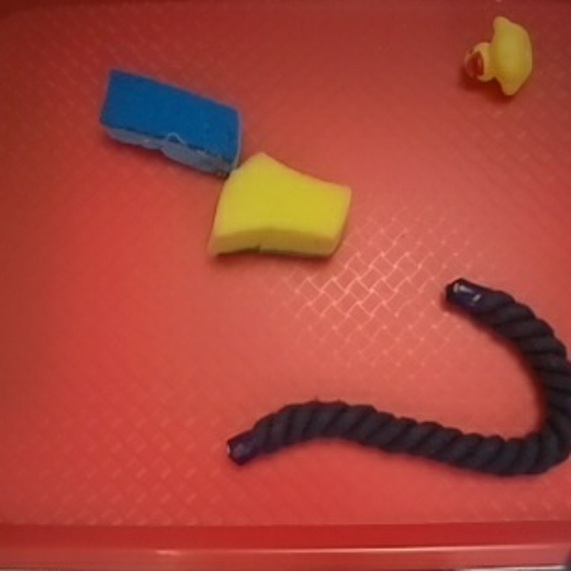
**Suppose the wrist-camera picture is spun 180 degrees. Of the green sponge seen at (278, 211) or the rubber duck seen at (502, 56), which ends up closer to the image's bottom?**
the rubber duck

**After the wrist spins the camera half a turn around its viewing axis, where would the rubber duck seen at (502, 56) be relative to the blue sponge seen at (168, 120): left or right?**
left

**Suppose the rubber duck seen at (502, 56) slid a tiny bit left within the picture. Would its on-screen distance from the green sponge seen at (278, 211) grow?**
no

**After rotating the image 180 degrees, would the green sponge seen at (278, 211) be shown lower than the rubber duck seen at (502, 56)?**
no

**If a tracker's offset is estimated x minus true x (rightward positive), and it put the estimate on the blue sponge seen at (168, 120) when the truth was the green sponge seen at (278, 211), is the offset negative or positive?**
negative

